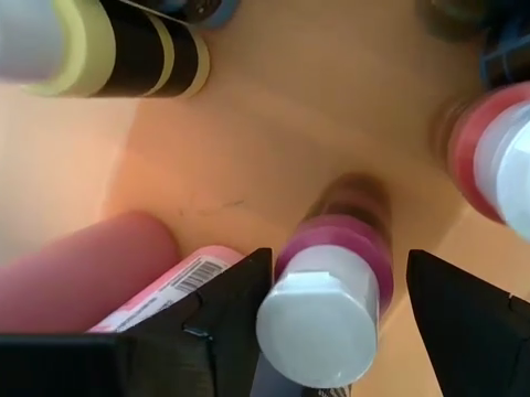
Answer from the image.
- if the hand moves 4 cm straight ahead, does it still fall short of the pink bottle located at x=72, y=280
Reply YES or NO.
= NO
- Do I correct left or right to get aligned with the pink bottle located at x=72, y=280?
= left
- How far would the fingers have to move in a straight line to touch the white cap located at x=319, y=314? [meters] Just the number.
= 0.037
